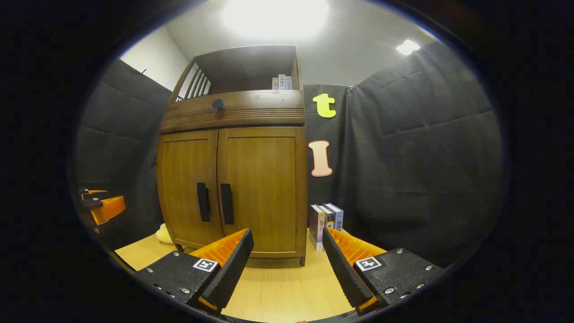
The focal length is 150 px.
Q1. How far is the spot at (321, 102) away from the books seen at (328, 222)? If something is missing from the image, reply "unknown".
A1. ~1.177 m

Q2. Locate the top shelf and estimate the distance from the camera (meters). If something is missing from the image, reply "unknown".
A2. (254, 79), 0.760 m

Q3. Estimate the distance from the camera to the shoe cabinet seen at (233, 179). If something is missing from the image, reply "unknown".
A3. ~0.421 m

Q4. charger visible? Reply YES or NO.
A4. NO

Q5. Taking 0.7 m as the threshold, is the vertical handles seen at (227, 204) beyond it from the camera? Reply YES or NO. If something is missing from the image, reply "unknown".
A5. NO

